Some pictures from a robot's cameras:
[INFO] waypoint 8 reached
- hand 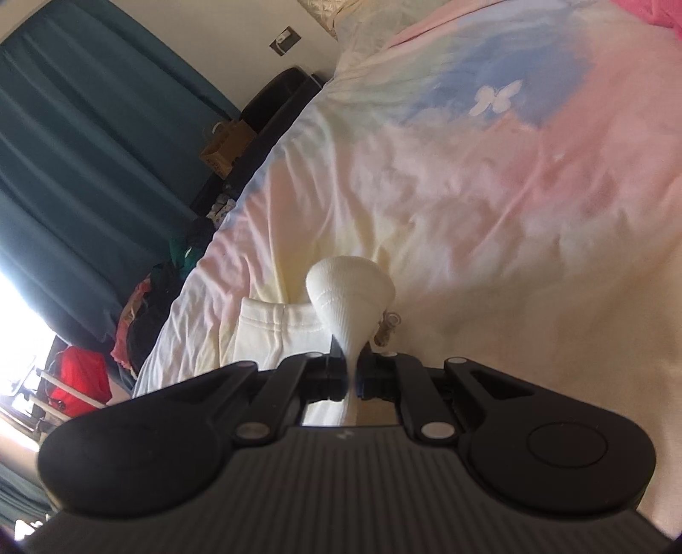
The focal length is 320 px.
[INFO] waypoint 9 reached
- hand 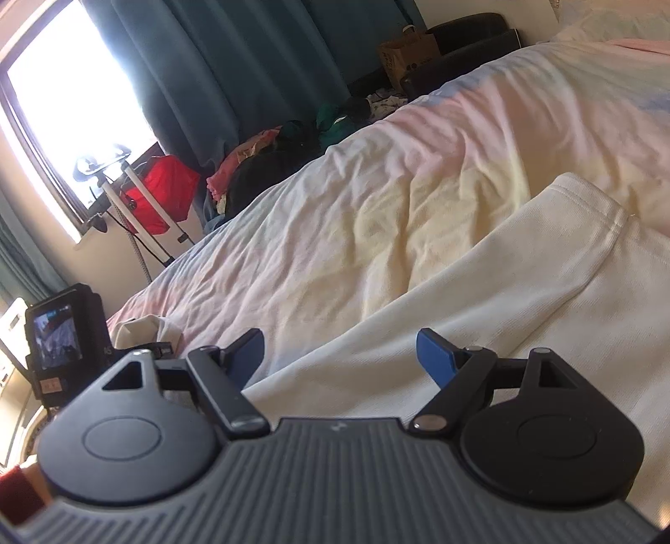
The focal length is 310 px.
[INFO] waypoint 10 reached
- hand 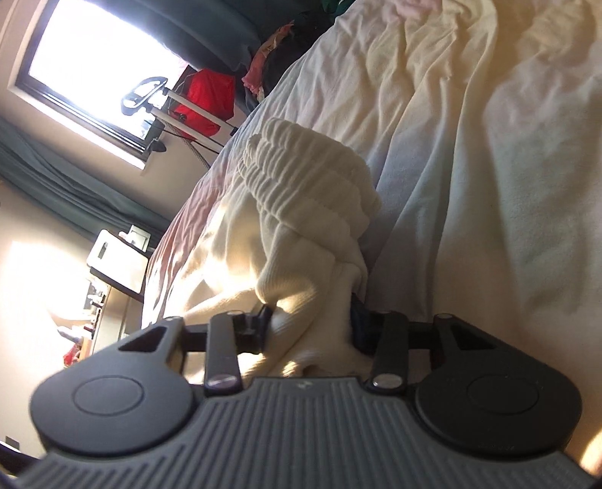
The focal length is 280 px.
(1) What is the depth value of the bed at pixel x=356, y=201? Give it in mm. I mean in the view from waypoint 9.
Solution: 406 millimetres.
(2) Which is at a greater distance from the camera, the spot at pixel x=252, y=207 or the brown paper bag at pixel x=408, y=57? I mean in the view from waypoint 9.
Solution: The brown paper bag at pixel x=408, y=57 is more distant.
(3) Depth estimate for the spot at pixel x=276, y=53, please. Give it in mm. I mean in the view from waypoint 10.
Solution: Looks like 899 millimetres.
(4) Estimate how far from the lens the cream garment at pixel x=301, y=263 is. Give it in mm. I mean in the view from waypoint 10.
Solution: Close to 116 millimetres.
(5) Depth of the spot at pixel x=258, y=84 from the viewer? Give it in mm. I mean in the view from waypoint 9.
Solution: The depth is 1295 millimetres.
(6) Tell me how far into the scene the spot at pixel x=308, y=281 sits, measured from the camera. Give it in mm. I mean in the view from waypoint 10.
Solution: 115 millimetres or so.
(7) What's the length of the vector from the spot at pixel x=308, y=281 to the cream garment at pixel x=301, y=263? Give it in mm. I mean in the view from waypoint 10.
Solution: Around 8 millimetres.
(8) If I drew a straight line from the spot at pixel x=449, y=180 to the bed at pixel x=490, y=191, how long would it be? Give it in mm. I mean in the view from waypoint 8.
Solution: Roughly 50 millimetres.
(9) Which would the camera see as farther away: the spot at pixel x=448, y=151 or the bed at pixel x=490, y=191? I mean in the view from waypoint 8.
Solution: It would be the spot at pixel x=448, y=151.
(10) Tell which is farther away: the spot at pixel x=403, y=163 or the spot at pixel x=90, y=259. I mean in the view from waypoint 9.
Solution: Probably the spot at pixel x=90, y=259.
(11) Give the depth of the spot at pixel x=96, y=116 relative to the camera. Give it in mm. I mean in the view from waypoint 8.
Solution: About 1117 millimetres.
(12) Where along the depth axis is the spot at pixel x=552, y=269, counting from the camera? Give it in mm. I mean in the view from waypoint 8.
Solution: Roughly 160 millimetres from the viewpoint.
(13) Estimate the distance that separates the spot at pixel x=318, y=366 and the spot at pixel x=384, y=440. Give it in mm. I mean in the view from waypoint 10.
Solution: Straight line: 67 millimetres.
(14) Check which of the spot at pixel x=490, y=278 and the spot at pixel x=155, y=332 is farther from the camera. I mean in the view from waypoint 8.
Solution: Farther: the spot at pixel x=155, y=332
